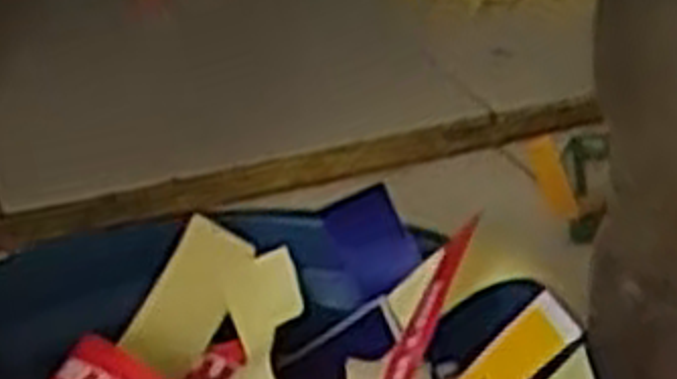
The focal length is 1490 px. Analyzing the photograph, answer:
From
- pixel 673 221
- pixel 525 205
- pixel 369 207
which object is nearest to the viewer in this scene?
pixel 673 221

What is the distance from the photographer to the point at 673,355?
77.8 centimetres

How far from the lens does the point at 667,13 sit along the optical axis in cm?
71.8

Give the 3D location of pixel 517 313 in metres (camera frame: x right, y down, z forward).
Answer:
(0.090, 0.062, 0.746)

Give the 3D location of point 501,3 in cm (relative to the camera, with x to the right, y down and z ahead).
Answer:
(15.6, -17.8, 141.7)

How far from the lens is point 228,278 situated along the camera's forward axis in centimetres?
80.4

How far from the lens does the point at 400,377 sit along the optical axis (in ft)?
2.422

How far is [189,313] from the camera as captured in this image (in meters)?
0.802

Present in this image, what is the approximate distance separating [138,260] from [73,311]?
0.041m

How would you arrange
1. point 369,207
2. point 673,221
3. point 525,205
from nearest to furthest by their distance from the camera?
1. point 673,221
2. point 369,207
3. point 525,205

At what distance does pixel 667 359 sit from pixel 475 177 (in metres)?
0.418

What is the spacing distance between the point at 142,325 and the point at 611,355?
25.8 centimetres

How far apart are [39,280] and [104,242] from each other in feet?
0.130

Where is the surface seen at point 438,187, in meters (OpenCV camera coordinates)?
(0.079, -0.002, 1.172)

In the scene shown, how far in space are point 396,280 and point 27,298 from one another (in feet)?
0.623

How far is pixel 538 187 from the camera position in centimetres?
115.9

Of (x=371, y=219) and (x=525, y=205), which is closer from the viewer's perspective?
(x=371, y=219)

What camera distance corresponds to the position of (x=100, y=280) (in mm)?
768

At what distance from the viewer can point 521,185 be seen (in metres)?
1.173

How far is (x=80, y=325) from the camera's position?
0.782m

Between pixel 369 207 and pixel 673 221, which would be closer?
pixel 673 221

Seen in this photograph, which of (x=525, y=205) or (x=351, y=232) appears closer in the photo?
(x=351, y=232)

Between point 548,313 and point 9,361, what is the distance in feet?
0.903
